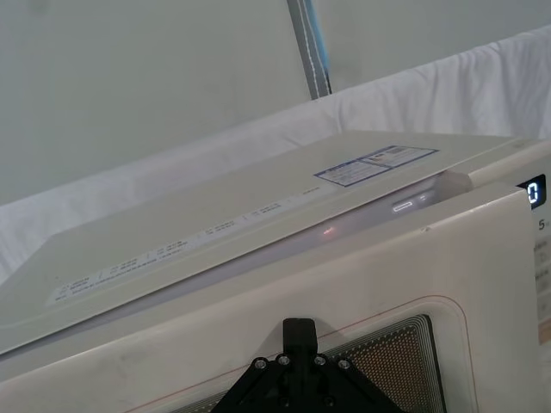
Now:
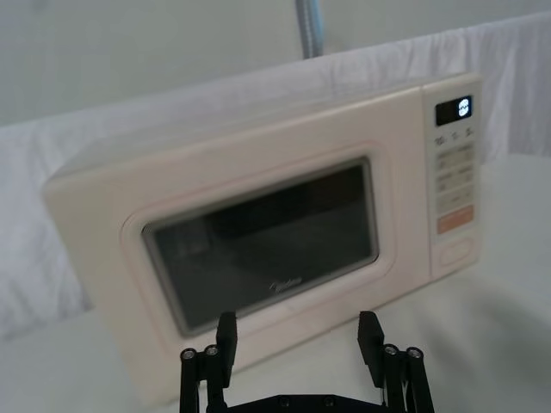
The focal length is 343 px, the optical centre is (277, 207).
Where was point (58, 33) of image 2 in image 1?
[34, 96]
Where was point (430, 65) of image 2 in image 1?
[459, 90]
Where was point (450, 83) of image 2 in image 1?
[511, 161]
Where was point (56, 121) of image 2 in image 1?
[15, 210]
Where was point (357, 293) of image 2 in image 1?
out of view
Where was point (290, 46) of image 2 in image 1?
[293, 79]
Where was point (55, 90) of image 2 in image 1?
[35, 157]
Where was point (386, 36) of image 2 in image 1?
[403, 56]
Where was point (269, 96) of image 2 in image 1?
[266, 152]
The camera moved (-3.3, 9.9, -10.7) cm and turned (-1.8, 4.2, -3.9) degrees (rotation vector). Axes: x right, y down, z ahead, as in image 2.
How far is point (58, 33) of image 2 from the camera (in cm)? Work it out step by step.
Match in image 1: (34, 96)
Lens distortion: small
Without the rotation = (34, 96) rotated by (1.8, -4.2, 3.9) degrees = (0, 59)
Disparity in x = 0 - 58 = -58 px
Pixels from centre = 0 - 277 = -277 px
Depth = (focal length · move right - pixels from centre · move ahead) / disparity = (343 · (-3.3) - (-277) · (-10.7)) / (-58) = (-1131.9 - 2963.9) / (-58) = -4095.8 / (-58) = 70.6 cm
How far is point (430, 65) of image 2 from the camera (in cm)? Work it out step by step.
Match in image 1: (459, 90)
Lens distortion: small
Without the rotation = (459, 90) rotated by (1.8, -4.2, 3.9) degrees = (437, 94)
Disparity in y = 94 - 65 = 29 px
Pixels from centre = 94 - 207 = -113 px
Depth = (focal length · move down - pixels from centre · move ahead) / disparity = (343 · 9.9 - (-113) · (-10.7)) / 29 = (3395.7 - 1209.1) / 29 = 2186.6 / 29 = 75.4 cm
